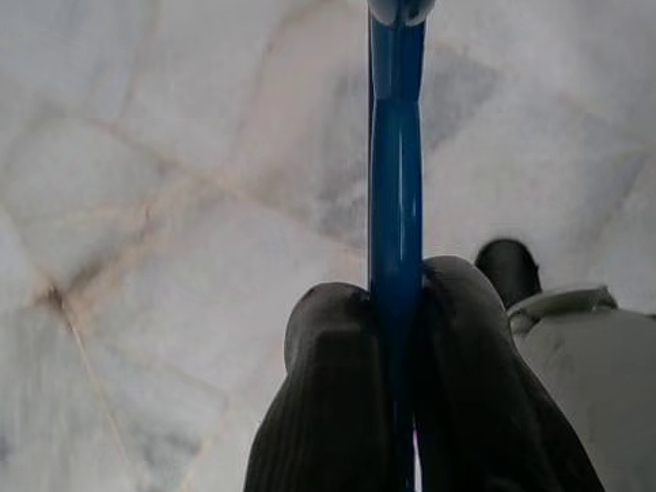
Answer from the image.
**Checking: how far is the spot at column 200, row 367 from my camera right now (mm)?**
679 millimetres from the camera.

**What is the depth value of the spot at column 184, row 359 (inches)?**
26.9 inches.

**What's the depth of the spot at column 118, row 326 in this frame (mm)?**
About 697 millimetres.

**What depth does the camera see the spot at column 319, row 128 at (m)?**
Somewhere near 0.649 metres.

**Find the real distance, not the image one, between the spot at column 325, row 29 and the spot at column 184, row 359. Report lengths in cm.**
Straight line: 42.7 centimetres.

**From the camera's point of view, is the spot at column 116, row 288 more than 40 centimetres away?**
yes

